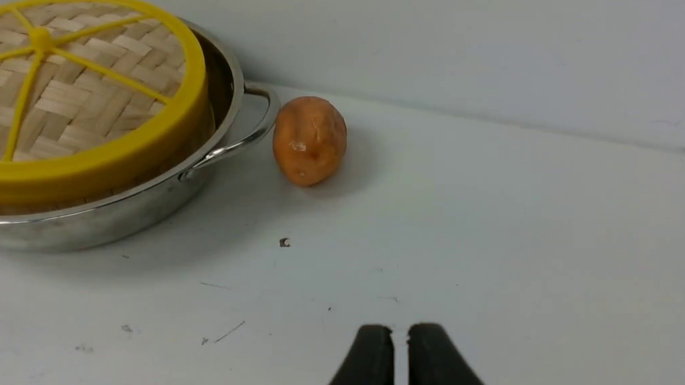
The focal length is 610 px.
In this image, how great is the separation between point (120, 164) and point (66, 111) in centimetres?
5.5

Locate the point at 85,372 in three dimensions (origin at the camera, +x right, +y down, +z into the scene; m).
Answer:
(-0.165, 0.116, 0.403)

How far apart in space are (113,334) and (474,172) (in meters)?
0.318

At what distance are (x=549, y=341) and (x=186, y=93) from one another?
1.046 feet

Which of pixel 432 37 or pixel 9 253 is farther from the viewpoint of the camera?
pixel 432 37

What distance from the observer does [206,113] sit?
48.7 cm

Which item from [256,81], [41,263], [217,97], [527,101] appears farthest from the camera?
[256,81]

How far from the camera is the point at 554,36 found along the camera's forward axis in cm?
51.9

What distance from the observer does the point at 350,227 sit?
493mm

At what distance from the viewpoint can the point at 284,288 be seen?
45.0 centimetres

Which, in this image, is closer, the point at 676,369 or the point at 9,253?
the point at 676,369

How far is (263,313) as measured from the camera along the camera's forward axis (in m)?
0.434

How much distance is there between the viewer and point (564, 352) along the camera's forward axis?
412mm

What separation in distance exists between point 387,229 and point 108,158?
0.693ft

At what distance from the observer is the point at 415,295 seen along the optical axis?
44.6 centimetres

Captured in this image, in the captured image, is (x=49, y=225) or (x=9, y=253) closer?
(x=49, y=225)

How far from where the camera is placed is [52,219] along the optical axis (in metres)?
0.400

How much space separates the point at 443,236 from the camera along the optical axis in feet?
1.595

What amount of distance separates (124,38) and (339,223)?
219 mm

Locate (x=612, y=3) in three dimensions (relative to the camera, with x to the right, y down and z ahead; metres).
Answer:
(0.217, -0.152, 0.485)

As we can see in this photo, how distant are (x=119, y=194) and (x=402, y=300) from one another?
0.207 m

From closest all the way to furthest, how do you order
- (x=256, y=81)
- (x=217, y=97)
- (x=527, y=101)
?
(x=217, y=97)
(x=527, y=101)
(x=256, y=81)

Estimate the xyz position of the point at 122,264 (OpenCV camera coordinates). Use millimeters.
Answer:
(-162, 54, 465)
